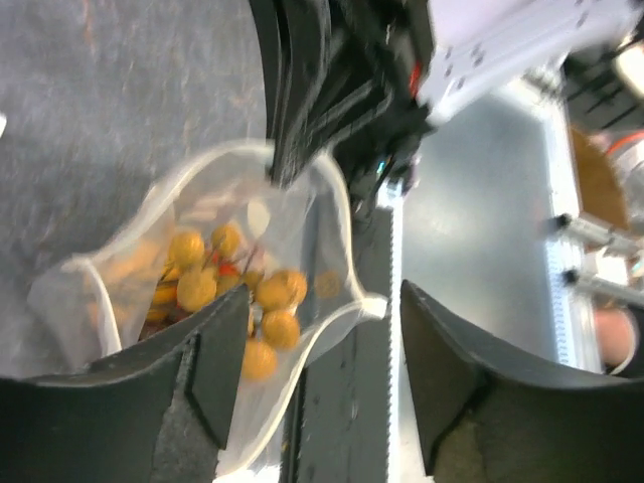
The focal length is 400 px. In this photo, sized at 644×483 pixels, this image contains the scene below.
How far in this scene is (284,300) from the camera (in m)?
0.255

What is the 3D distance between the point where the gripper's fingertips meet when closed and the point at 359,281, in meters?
0.357

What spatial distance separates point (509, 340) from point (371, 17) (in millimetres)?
584

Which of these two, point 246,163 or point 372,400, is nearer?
point 246,163

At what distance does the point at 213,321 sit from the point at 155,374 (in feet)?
0.115

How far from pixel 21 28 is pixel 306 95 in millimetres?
391

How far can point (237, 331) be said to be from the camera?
134 millimetres

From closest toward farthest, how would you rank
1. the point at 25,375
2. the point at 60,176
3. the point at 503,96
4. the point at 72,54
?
the point at 25,375 < the point at 60,176 < the point at 72,54 < the point at 503,96

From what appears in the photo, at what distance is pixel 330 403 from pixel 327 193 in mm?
285

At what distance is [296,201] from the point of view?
0.853 ft

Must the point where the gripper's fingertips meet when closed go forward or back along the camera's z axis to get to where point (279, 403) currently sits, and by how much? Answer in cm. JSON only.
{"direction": "forward", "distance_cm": 5.3}

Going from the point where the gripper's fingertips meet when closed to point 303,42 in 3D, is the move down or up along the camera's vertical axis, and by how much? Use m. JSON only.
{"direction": "up", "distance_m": 0.098}

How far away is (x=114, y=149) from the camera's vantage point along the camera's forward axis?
1.314 feet

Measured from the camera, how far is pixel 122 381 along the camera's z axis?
0.201 feet

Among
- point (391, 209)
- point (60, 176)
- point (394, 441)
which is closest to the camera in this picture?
point (60, 176)

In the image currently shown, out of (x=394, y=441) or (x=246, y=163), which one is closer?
(x=246, y=163)

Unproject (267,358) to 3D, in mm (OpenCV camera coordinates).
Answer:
(-36, 68, 233)

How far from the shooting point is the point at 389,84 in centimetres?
19.8

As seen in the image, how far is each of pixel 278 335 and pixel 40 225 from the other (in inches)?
10.41

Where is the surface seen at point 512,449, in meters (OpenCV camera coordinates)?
(0.030, 0.033, 0.063)

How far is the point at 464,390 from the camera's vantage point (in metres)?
0.081

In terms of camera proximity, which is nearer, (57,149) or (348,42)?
(348,42)

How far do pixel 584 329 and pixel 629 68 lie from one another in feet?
8.286

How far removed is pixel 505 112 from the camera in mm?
785

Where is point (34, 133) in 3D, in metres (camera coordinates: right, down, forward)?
(-0.278, -0.104, 0.369)

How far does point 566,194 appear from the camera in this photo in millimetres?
811

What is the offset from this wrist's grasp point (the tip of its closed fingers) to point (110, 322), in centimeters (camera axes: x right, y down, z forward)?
(-9.0, 1.5, 1.6)
